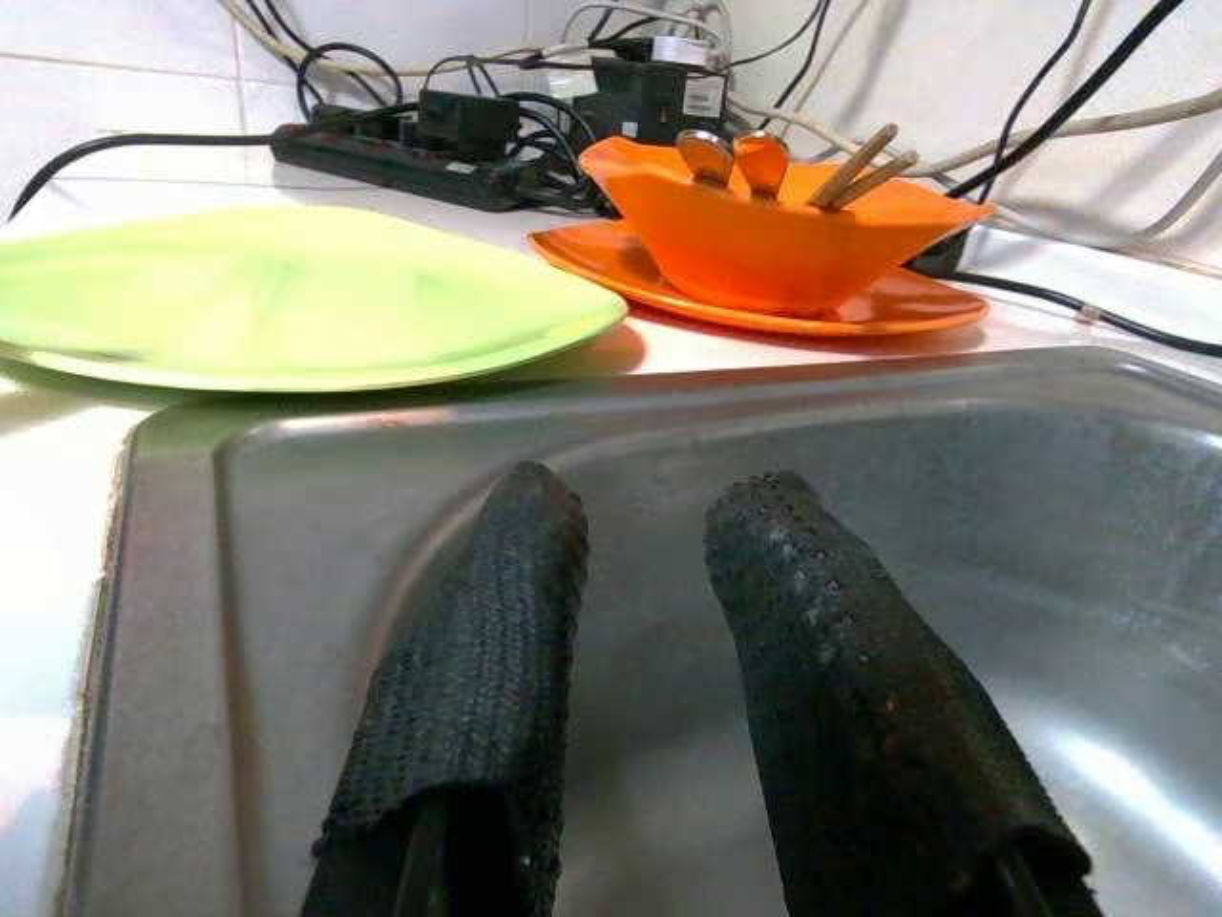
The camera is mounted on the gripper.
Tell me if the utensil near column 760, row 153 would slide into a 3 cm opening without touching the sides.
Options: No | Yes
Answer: Yes
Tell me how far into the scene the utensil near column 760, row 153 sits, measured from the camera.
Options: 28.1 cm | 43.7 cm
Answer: 28.1 cm
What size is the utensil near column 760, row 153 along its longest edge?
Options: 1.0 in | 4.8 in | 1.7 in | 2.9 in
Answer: 1.0 in
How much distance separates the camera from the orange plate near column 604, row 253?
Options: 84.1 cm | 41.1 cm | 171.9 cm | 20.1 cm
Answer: 41.1 cm
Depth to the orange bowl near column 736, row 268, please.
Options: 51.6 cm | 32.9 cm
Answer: 32.9 cm
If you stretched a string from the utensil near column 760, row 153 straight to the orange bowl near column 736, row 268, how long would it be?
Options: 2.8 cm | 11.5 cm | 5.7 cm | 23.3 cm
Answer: 5.7 cm
